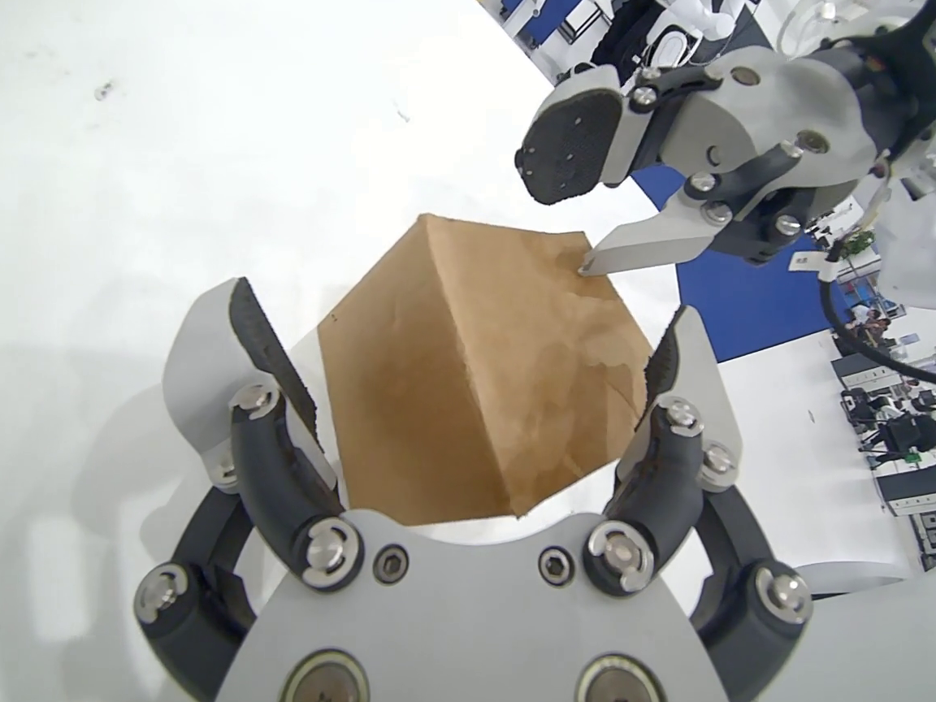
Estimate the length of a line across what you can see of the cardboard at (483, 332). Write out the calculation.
Real size ≈ 7.8 cm
Edge pixels: (473, 223), (501, 514)
Size in pixels = √((501 − 473)² + (514 − 223)²) = 292 px
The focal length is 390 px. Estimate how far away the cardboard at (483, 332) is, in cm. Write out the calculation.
Depth = focal length × real size / size in pixels = 390 × 7.8 / 292 = 10.4 cm
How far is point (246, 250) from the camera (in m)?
0.154
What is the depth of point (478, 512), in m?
0.090
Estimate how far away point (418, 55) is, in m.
0.311
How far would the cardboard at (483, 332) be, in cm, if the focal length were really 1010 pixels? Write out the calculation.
Depth = focal length × real size / size in pixels = 1010 × 7.8 / 292 = 27.0 cm
